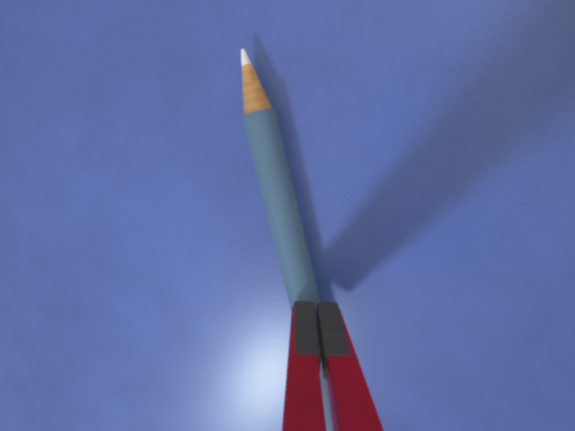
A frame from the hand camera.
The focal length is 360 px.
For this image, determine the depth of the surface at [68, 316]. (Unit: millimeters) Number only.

171

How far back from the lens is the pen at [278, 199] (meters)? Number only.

0.113

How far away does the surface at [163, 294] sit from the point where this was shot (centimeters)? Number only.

15.0

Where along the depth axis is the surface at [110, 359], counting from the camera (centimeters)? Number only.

16.9

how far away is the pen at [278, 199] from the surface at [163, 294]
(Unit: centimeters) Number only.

7.2

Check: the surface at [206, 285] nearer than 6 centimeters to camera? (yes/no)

No

